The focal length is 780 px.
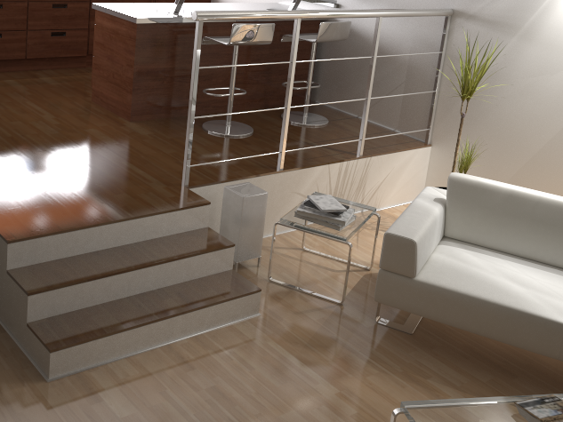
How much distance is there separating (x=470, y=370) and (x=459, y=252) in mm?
630

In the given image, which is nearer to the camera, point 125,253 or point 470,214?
point 125,253

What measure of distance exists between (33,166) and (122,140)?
2.64 ft

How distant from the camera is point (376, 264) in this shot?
506 cm

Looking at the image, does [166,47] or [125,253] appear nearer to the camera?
[125,253]

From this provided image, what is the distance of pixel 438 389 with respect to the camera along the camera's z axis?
388cm

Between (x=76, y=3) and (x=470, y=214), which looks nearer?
(x=470, y=214)

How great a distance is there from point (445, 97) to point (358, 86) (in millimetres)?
866

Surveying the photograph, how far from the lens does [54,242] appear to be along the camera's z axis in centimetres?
385

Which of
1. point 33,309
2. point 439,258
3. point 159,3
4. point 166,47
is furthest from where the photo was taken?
point 159,3

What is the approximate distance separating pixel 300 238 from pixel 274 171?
502 mm

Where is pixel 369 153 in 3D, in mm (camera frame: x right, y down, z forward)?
(631, -421, 5692)

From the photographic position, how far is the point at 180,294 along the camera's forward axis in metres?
4.05

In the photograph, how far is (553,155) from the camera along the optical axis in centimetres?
537

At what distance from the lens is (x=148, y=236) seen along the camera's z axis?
423cm

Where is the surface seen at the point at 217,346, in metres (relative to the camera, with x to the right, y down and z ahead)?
(-0.32, 0.65, 3.95)

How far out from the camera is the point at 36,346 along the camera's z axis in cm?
356

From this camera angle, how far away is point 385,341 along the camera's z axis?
4.21 metres

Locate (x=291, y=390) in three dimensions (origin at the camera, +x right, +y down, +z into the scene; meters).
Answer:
(0.04, 0.80, 3.70)

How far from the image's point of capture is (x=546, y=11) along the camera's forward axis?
519 cm

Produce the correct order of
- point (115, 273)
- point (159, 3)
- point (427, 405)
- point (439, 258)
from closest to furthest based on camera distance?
point (427, 405)
point (115, 273)
point (439, 258)
point (159, 3)

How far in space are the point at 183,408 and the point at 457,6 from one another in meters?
3.64

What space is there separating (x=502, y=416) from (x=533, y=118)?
106 inches
